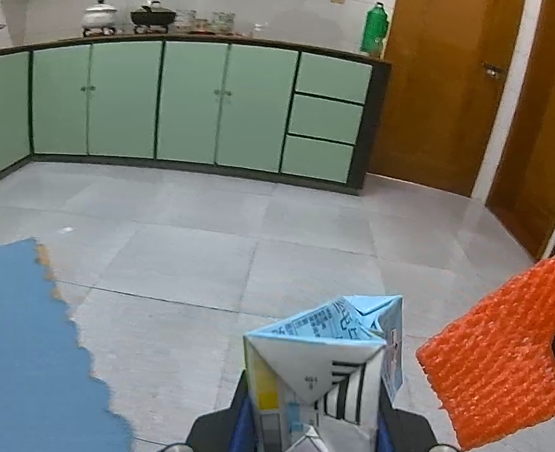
What's the distance to pixel [133, 227] from the camera position? Looks like 154 cm.
Give me the direct distance from pixel [350, 226] to pixel [133, 227]. 96 cm or so.
Estimate the distance between the camera and pixel [485, 292]. Approximately 143 cm.
in the picture how much farther away pixel [285, 146] is than pixel [535, 449] Around 136 cm, I think.
How far away from the viewer does pixel [53, 401] sit? Depth: 21 cm.
